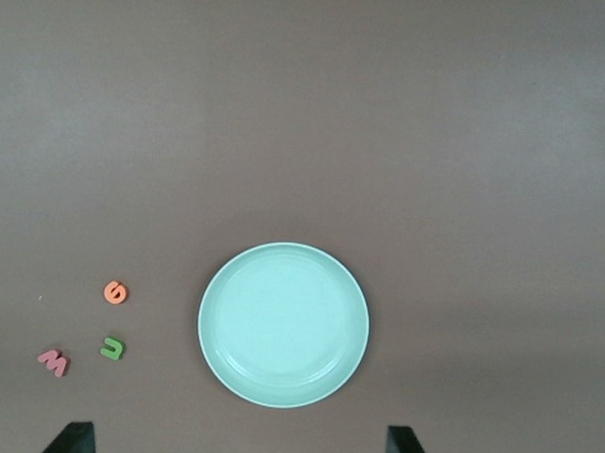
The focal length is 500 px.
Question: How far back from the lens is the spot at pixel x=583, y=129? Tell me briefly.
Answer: 59.1 cm or so.

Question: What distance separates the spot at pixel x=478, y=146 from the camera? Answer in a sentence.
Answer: It's roughly 58.7 cm from the lens.

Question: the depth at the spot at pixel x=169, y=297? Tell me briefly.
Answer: Estimated at 58.6 cm.

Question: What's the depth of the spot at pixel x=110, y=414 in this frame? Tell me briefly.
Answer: Around 59.4 cm.

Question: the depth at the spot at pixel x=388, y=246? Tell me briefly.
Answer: Looks like 59.2 cm.

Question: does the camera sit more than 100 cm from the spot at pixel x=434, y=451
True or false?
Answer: false

